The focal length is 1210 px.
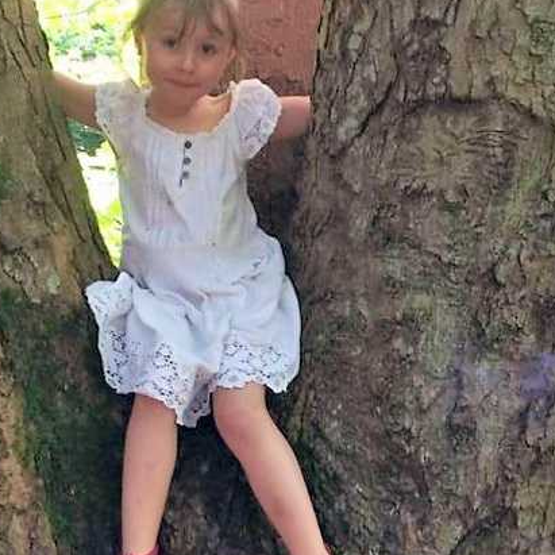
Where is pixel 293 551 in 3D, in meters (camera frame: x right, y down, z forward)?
(0.03, 0.52, 2.30)

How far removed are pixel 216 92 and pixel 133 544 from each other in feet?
3.28

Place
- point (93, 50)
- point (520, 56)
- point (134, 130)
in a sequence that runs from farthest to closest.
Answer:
1. point (93, 50)
2. point (134, 130)
3. point (520, 56)

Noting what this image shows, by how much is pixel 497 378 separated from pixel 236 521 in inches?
23.2

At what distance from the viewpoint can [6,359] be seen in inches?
86.9

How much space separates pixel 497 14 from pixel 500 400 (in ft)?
2.28

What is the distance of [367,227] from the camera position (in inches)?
92.0

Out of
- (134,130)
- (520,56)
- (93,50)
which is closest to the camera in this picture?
(520,56)

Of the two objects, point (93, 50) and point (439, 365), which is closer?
point (439, 365)

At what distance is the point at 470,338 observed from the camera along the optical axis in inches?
89.5

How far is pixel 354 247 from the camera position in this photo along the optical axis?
7.74 ft

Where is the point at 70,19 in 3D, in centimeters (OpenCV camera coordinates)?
(-139, -173, 820)

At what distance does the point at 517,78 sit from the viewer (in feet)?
7.16

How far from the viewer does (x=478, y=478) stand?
2302 mm

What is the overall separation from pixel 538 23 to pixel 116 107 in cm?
89

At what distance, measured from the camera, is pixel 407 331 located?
7.55 feet

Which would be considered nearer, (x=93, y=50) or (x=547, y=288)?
(x=547, y=288)

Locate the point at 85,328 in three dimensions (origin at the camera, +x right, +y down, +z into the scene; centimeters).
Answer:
(-38, 10, 239)

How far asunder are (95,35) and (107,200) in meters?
3.12

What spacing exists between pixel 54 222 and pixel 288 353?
52cm

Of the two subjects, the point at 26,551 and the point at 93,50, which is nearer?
the point at 26,551

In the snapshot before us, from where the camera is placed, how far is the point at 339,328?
238cm

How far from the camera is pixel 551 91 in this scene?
86.1 inches
